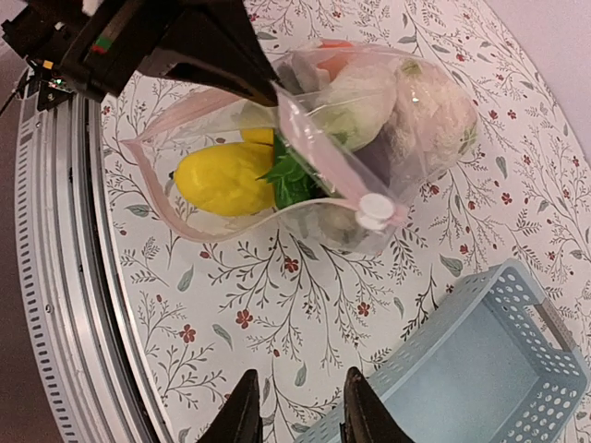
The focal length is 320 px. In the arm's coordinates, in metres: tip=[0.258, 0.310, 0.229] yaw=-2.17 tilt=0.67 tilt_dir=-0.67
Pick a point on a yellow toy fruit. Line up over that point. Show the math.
Yellow toy fruit: pixel (216, 179)
Spot straight below the gripper: (286, 324)
Error right in the picture: about -0.053 m
Error up in the picture: about 0.114 m
Picture right, in the arm's axes = (cos(yaw), sin(yaw)) = (cos(-2.17), sin(-2.17)) = (-0.564, -0.826)
Picture up, in the arm's axes = (-sin(yaw), cos(yaw)) = (0.826, -0.564)
Move = error right * picture right + error up * picture up = -0.053 * (-0.564, -0.826) + 0.114 * (0.826, -0.564) = (0.124, -0.021) m
Goal = tip + move = (0.258, 0.310) + (0.124, -0.021) = (0.382, 0.289) m
Distance to move = sqrt(0.124^2 + (-0.021)^2) = 0.126 m
Lined up before the move (within 0.02 m)? 0.126 >= 0.02, so no
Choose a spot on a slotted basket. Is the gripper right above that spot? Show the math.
Slotted basket: pixel (478, 376)
Spot straight below the gripper: (286, 324)
Error right in the picture: about 0.219 m
Error up in the picture: about -0.080 m
Picture right, in the arm's axes = (cos(yaw), sin(yaw)) = (cos(-2.17), sin(-2.17)) = (-0.564, -0.826)
Picture up, in the arm's axes = (-sin(yaw), cos(yaw)) = (0.826, -0.564)
Move = error right * picture right + error up * picture up = 0.219 * (-0.564, -0.826) + (-0.080) * (0.826, -0.564) = (-0.190, -0.136) m
Goal = tip + move = (0.258, 0.310) + (-0.190, -0.136) = (0.068, 0.174) m
Distance to move = sqrt((-0.190)^2 + (-0.136)^2) = 0.234 m
Lined up (within 0.02 m)? 0.234 >= 0.02, so no
